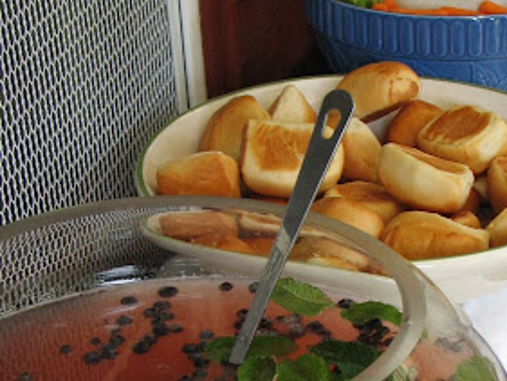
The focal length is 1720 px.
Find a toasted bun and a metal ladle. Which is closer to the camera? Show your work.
Toasted bun: pixel (432, 237), depth ≈ 126.1 cm
Metal ladle: pixel (294, 212), depth ≈ 104.4 cm
Compare the depths: 104.4 < 126.1
Answer: metal ladle
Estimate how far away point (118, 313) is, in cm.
106.6
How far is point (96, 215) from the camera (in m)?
1.10
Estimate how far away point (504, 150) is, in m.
1.41
